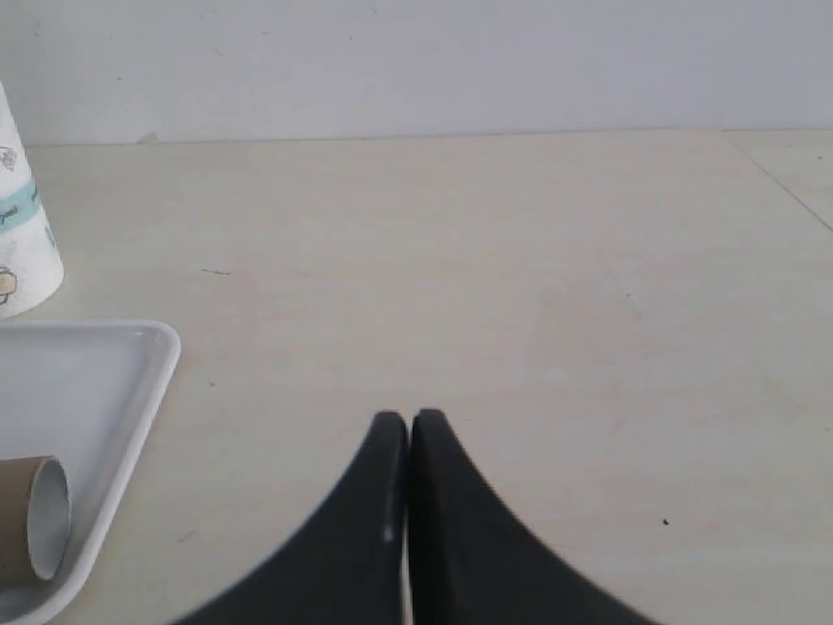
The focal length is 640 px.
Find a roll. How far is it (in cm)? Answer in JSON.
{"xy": [35, 511], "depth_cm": 26.1}
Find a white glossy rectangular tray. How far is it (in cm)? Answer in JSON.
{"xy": [82, 384], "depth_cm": 36.2}
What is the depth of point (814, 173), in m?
0.56
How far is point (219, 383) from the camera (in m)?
0.36
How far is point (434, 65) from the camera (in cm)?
59.6
